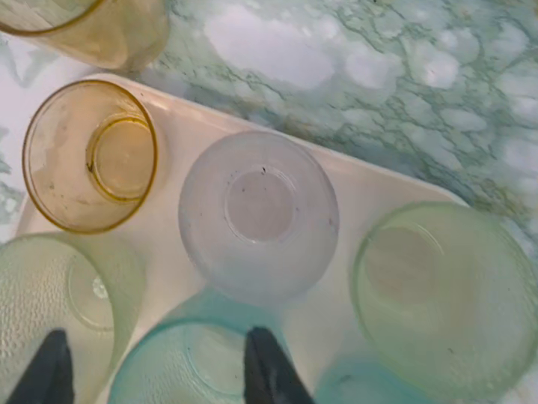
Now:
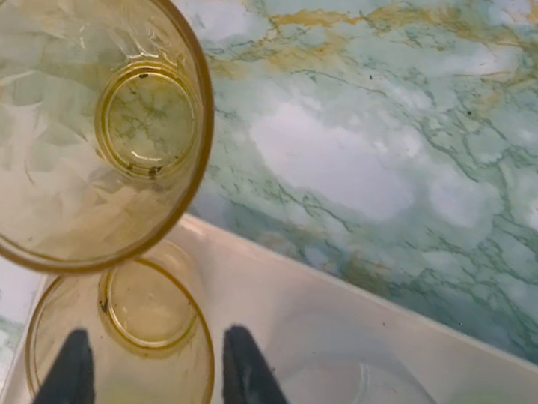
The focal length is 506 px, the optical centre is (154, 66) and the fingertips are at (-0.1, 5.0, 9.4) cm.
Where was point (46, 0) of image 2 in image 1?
out of view
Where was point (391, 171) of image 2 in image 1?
[315, 50]
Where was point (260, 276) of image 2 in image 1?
[212, 136]
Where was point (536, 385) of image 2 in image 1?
[430, 201]
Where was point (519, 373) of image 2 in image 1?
[413, 191]
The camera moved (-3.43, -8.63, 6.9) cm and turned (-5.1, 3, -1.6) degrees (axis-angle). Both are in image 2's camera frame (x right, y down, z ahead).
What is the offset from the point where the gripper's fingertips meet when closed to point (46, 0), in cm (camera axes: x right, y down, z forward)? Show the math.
In image 1: out of view, so can't triangulate
Depth ~ 15.6 cm
Right of the camera ~ -3.4 cm
Down from the camera ~ -1.9 cm
From the fingertips = (right, down, depth) - fingertips = (-3.4, -1.9, 15.6) - (-0.1, 5.0, 9.4) = (-3.3, -6.9, 6.2) cm
Between the fingers? no
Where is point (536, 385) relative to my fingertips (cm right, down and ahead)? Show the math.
In image 1: (430, 201)
Lens distortion: small
Corrected for the turn = (430, 201) rotated by (5.1, -3, 1.6) degrees = (389, 158)
Parallax in y = 158 - 385 = -227 px
Pixels from centre = 158 - 66 = 92 px
Depth = (focal length * move down - pixels from centre * move ahead) / parallax = (506 * (-8.63) - 92 * 6.9) / (-227) = (-4366.78 - 634.8) / (-227) = -5001.58 / (-227) = 22.0 cm
Right of the camera ~ 16.6 cm
Down from the camera ~ 13.1 cm
From the fingertips = (right, down, depth) - fingertips = (16.6, 13.1, 22.0) - (-0.1, 5.0, 9.4) = (16.7, 8.1, 12.6) cm
Between the fingers? no
